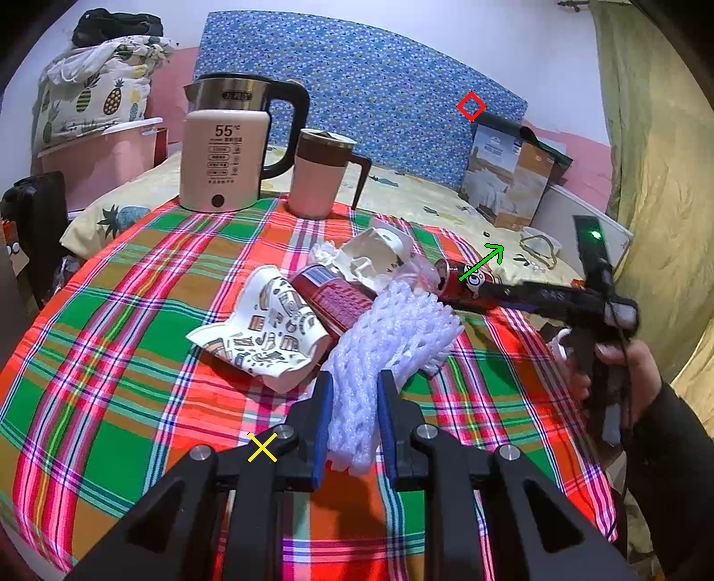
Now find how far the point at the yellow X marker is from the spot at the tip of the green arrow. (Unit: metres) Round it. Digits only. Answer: 1.05
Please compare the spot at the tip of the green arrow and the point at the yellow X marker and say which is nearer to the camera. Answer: point at the yellow X marker
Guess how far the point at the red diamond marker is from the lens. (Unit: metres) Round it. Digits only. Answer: 1.18
